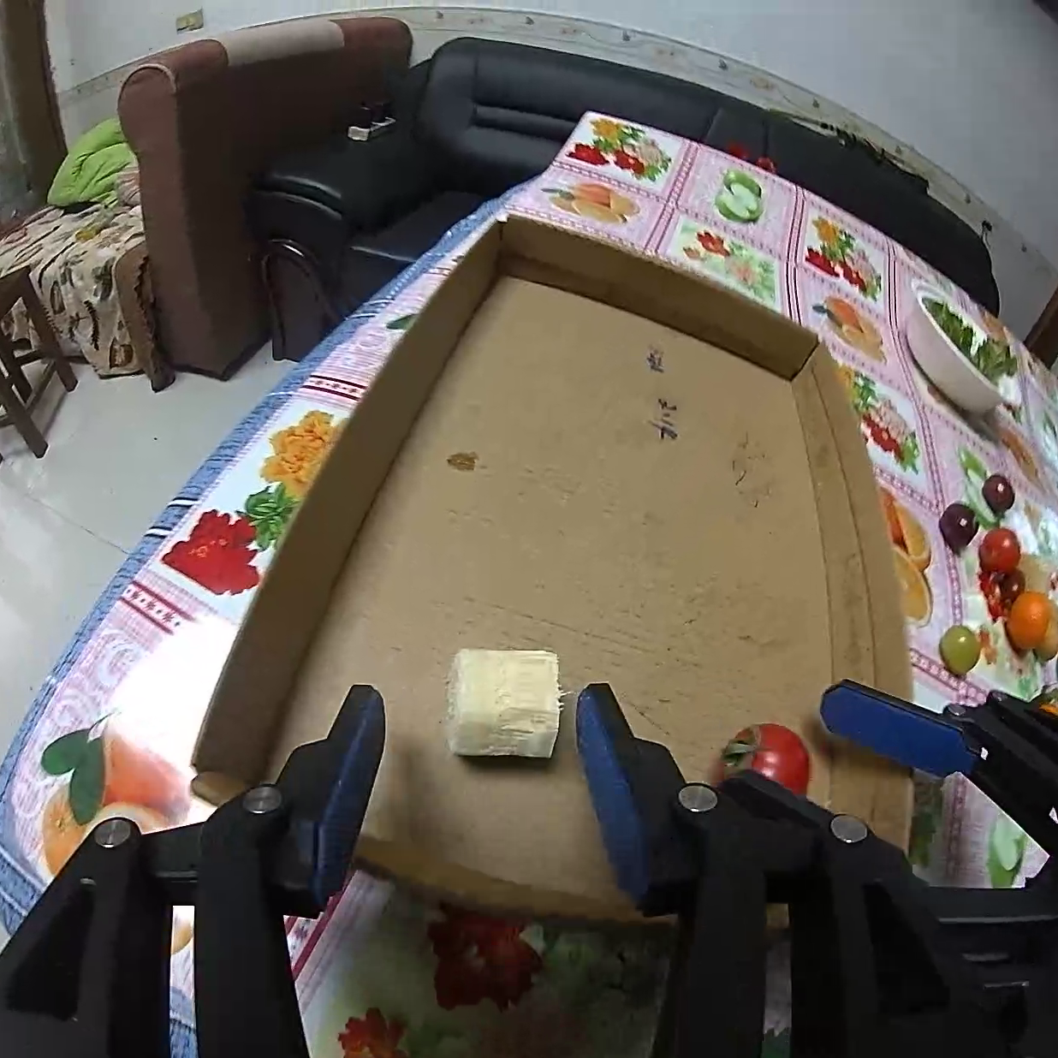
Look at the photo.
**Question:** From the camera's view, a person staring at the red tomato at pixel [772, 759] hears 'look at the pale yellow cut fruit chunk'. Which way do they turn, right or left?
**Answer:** left

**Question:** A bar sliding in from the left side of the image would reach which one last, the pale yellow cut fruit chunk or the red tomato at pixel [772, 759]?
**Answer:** the red tomato

